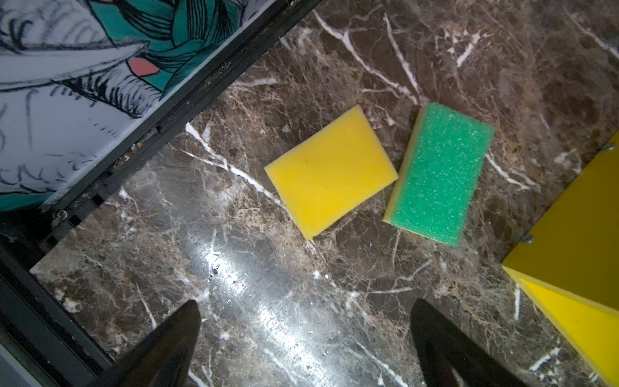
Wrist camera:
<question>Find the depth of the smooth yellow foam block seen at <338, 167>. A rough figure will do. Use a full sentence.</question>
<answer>Looking through the camera, the smooth yellow foam block seen at <338, 167> is about 19 cm away.</answer>
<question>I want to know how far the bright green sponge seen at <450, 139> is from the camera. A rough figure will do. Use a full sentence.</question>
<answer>The bright green sponge seen at <450, 139> lies at roughly 20 cm from the camera.</answer>
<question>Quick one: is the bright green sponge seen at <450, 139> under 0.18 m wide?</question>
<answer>Yes.</answer>
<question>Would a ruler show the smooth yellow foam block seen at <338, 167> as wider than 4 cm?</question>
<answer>Yes.</answer>
